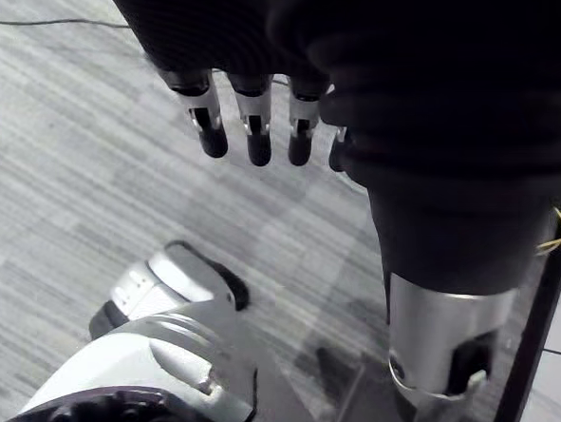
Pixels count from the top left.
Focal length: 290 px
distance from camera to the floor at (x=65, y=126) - 599 mm
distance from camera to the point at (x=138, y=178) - 601 mm
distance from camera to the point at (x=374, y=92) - 62 mm
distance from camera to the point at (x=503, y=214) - 63 mm
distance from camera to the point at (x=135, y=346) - 158 mm
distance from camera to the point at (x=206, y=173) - 623 mm
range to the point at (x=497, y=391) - 624 mm
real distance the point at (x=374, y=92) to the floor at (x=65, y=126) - 720 mm
